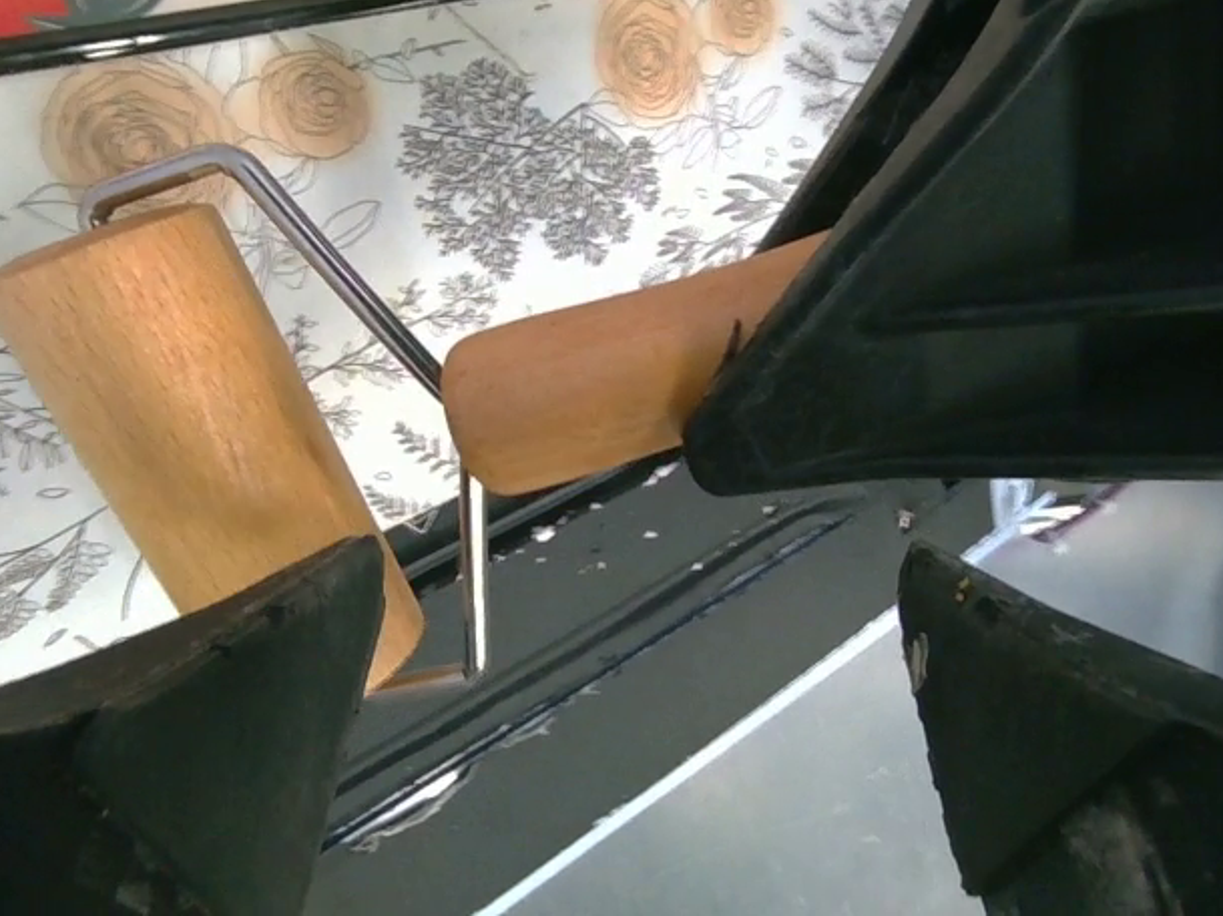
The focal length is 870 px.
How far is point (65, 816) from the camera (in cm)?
6.8
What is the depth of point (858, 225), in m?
0.113
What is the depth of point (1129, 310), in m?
0.105
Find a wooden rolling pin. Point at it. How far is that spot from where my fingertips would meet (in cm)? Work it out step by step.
Where the fingertips would meet: at (630, 552), depth: about 14.9 cm
Wooden rolling pin: at (133, 322), depth: about 13.6 cm
Ahead = object depth - fingertip depth = 13.6 - 14.9 = -1.3 cm
Right of the fingertips: about -7.9 cm
Down from the fingertips: about -3.8 cm
Total distance = sqrt(ahead^2 + right^2 + down^2) = sqrt((-1.3)^2 + (-7.9)^2 + (-3.8)^2) = 8.9 cm
